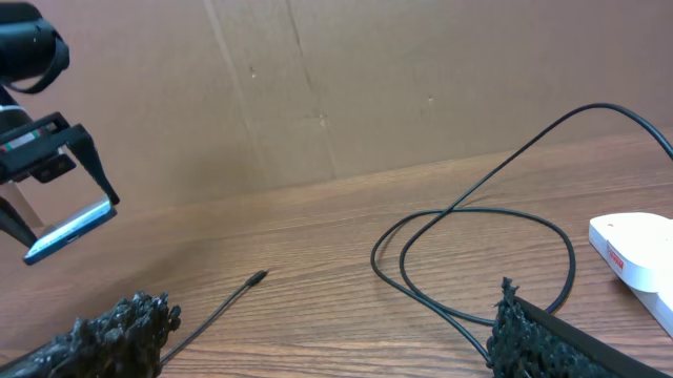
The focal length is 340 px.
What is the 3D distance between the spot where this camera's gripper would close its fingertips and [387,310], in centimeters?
26.2

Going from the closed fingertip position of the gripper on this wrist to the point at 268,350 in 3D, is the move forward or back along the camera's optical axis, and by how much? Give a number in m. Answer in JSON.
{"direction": "forward", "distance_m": 0.237}

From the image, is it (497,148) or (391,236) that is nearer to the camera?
(391,236)

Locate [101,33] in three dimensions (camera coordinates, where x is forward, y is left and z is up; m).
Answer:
(0.629, 0.432, 0.288)

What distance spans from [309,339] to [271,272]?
0.13m

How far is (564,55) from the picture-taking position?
1.638ft

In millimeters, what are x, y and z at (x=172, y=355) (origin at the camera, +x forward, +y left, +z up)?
(358, 170, -178)

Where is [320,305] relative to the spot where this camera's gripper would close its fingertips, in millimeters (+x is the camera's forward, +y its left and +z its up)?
(272, 14, -92)

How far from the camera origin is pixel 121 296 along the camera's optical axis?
0.49m

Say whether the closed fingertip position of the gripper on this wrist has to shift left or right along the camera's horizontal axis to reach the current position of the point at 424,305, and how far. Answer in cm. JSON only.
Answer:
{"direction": "right", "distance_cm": 8.8}

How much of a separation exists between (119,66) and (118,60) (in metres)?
0.01

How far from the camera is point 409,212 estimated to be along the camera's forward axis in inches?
19.04

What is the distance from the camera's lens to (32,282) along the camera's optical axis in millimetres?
611

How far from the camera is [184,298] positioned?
0.44 meters

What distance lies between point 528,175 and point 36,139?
1.905 ft

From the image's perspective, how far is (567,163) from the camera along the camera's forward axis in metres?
0.49

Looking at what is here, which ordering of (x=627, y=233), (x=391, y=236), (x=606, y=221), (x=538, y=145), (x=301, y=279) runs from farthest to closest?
(x=538, y=145), (x=391, y=236), (x=301, y=279), (x=606, y=221), (x=627, y=233)

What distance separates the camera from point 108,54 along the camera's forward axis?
646mm

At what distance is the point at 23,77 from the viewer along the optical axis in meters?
0.34

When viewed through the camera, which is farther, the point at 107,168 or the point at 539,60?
the point at 107,168

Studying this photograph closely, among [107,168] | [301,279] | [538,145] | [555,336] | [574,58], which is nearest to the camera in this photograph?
[555,336]

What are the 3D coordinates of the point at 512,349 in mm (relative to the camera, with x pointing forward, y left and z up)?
(87, -46, -41)

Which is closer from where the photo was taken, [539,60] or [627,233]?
[627,233]

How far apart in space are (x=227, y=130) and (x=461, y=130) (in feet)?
1.42

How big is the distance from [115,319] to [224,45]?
0.61 meters

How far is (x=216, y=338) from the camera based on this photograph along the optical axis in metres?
0.36

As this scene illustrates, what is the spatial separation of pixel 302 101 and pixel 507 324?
56.7 cm
